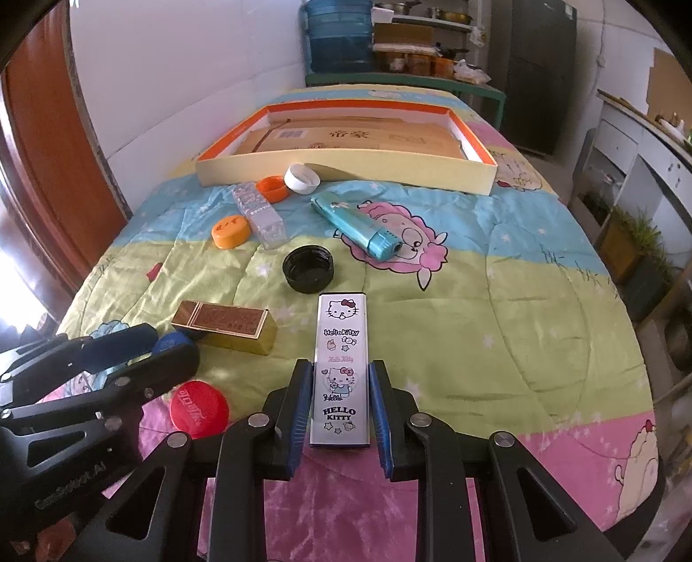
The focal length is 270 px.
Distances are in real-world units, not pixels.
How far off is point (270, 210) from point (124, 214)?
0.742 ft

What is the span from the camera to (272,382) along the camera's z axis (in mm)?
126

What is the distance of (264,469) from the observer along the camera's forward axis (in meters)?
0.06

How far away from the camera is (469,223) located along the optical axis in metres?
0.20

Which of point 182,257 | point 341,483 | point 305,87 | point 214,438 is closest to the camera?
point 214,438

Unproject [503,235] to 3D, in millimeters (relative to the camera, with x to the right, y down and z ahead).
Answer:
(128, -38, 194)

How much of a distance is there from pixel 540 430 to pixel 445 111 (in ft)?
1.43

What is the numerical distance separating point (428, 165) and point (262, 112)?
309 mm

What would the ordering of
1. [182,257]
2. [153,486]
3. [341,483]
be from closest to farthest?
1. [153,486]
2. [341,483]
3. [182,257]

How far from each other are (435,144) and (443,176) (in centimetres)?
11.3

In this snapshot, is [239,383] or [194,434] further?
[239,383]

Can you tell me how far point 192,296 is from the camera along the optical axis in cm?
16.4

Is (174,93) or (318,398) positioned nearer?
(318,398)

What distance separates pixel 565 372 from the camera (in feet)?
0.38

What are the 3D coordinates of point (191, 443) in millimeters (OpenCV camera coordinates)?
(-47, 48, 62)

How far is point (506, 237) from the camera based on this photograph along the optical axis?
193 millimetres

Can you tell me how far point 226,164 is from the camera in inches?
9.34

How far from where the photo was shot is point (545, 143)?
1.57 m

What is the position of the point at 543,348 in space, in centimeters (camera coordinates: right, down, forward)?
(11.8, 3.8, 12.9)

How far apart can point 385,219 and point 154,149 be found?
12.92 inches

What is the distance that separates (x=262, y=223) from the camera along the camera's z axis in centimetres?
18.2

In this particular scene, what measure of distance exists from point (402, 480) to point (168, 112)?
465 millimetres

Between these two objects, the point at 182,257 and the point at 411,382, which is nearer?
the point at 411,382
